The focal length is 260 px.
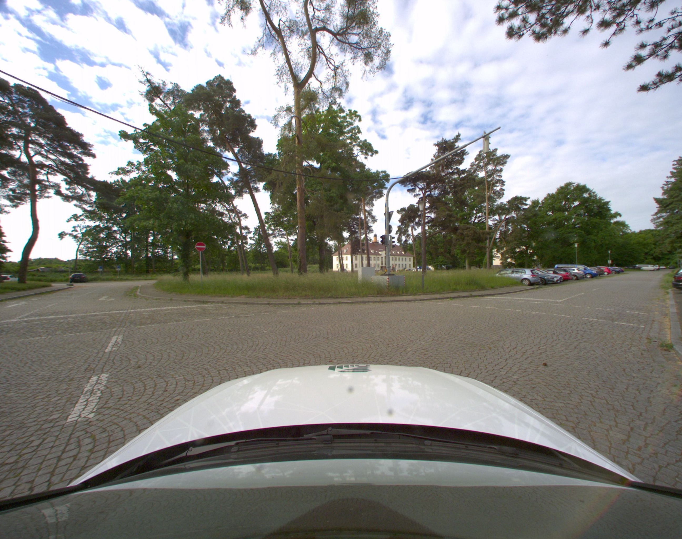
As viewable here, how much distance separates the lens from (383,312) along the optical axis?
9.05 meters

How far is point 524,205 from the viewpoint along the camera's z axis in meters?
62.9

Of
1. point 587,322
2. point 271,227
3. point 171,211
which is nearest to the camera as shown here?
point 587,322

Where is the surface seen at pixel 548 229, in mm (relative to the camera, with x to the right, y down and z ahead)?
(55238, -10366, 69401)

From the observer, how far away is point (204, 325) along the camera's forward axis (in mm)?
7378

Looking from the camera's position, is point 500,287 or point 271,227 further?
point 271,227

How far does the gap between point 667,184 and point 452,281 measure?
82.8 m

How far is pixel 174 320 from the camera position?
8323 millimetres

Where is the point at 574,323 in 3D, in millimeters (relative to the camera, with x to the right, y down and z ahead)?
(6166, 1486, 6883)

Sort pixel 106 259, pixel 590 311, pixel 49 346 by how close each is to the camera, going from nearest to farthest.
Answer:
pixel 49 346 < pixel 590 311 < pixel 106 259

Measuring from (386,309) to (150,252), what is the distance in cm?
8583

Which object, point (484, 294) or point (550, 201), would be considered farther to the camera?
point (550, 201)

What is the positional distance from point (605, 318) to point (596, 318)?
0.39 meters

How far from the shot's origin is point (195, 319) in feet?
27.6

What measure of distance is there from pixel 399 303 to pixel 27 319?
13.9m

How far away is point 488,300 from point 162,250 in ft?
291

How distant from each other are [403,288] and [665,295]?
14.0 meters

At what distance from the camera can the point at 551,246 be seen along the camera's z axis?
70.9 metres

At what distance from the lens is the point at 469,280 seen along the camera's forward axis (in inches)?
673

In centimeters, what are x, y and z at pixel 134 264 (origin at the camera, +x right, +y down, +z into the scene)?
(-6002, -86, 7236)

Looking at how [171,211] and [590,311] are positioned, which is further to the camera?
[171,211]

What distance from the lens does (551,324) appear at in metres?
6.72

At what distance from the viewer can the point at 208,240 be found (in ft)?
73.1
